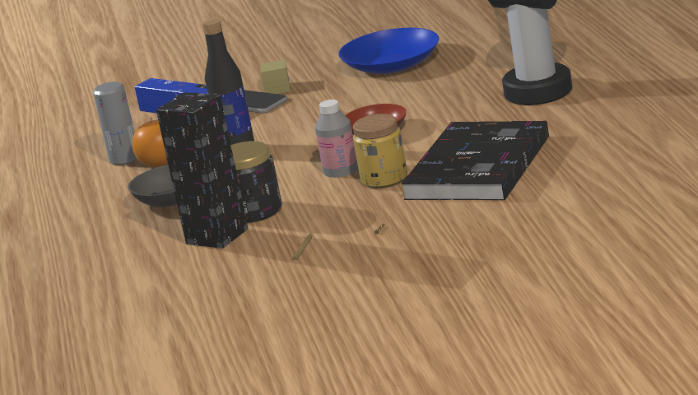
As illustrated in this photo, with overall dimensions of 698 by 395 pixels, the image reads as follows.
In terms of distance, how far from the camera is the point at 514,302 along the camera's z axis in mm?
2585

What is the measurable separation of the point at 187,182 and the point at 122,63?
95.6cm

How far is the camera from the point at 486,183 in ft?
9.493

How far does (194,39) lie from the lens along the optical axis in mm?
3852

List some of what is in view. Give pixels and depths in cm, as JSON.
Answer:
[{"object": "jar", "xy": [379, 151], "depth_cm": 298.0}, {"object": "bottle", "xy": [335, 141], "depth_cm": 305.6}]

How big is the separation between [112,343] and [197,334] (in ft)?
0.395

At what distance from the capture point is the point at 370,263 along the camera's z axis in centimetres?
277.0

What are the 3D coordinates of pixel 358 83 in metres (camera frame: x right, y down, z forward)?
(0.017, -0.203, 3.459)

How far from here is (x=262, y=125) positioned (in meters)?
3.349

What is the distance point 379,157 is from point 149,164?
447 millimetres

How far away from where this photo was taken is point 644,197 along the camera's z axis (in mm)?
2817

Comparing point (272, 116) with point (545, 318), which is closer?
point (545, 318)

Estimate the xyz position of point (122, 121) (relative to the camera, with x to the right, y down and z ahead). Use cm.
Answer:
(-38.0, -12.7, 325.9)

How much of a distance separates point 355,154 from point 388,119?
7.6cm

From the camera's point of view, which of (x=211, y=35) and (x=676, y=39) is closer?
(x=211, y=35)

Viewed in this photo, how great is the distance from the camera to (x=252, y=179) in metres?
2.943

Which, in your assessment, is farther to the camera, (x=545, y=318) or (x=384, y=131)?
(x=384, y=131)

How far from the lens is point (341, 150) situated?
3063 mm
